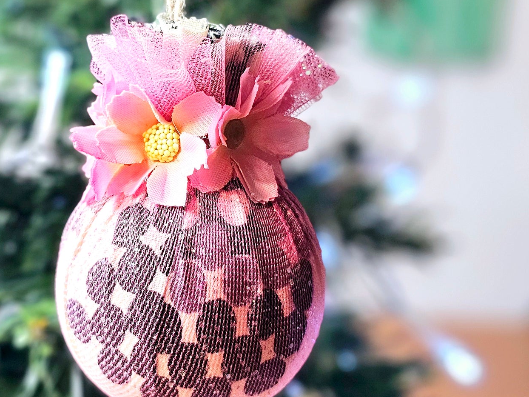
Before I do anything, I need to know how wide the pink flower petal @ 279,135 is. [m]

0.012 meters

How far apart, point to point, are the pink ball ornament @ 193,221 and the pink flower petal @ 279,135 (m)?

0.036 meters

